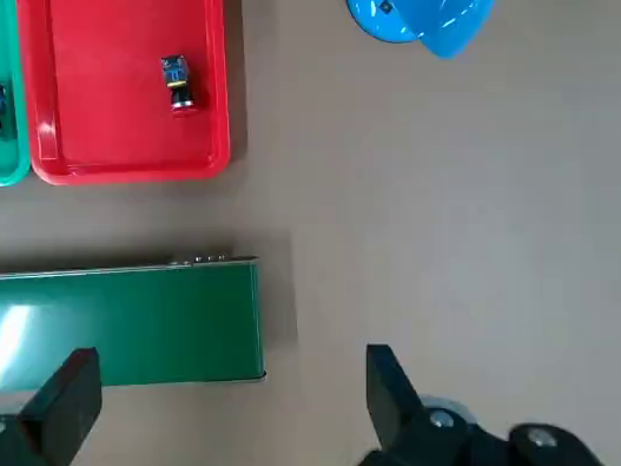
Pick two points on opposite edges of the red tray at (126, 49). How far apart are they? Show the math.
True size ~ 25.9 cm
Endpoints: (23, 55), (223, 45)
Size in pixels = sqrt((223 - 23)**2 + (55 - 45)**2) = 200 px
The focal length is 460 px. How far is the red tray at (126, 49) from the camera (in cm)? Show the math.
Distance from the camera = focal length * true size / size in pixels = 460 * 25.9 / 200 = 59.6 cm
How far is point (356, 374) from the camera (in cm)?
65.7
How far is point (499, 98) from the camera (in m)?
0.622
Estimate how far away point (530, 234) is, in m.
0.639
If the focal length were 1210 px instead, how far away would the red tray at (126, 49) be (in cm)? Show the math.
Distance from the camera = focal length * true size / size in pixels = 1210 * 25.9 / 200 = 156.7 cm
